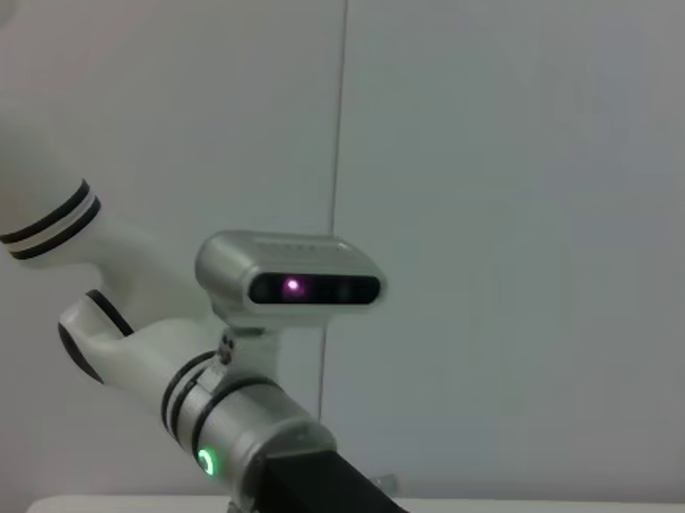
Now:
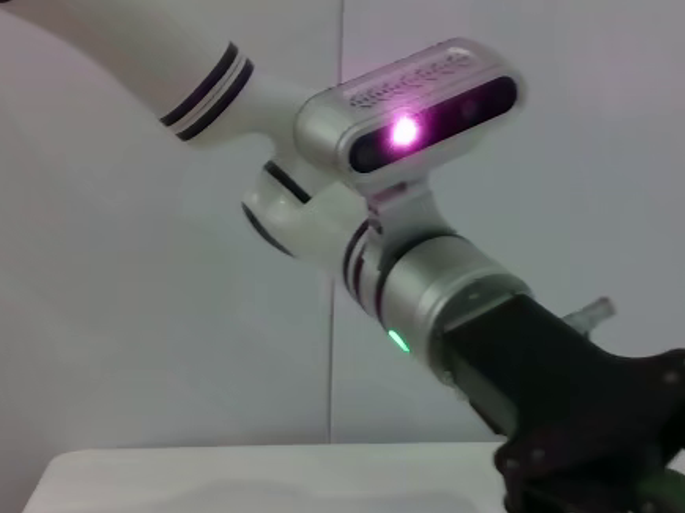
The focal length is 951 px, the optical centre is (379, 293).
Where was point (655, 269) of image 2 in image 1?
[650, 331]
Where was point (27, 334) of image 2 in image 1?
[12, 377]
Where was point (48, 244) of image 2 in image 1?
[37, 287]
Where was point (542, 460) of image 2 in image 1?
moved
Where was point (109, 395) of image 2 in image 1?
[92, 441]
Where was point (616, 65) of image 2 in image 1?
[614, 126]
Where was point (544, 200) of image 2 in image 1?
[539, 258]
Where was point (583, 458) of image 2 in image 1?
moved
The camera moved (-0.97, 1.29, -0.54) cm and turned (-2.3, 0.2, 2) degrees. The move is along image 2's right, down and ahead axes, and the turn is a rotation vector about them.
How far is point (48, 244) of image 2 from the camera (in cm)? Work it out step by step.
Match in image 1: (37, 287)
Lens distortion: small
Corrected for the turn = (37, 287) rotated by (2.3, -0.2, -2) degrees = (32, 261)
Shift in y = 261 − 244 = 17 px
Pixels from centre = 261 − 293 = -32 px
Depth = (focal length × move down − pixels from centre × move ahead) ÷ shift = (951 × 1.29 − (-32) × (-0.54)) ÷ 17 = (1226.79 − 17.28) ÷ 17 = 1209.51 ÷ 17 = 71.1 cm
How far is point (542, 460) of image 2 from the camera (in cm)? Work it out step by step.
Match in image 1: it moved, so can't triangulate
Estimated depth ≈ 34.3 cm
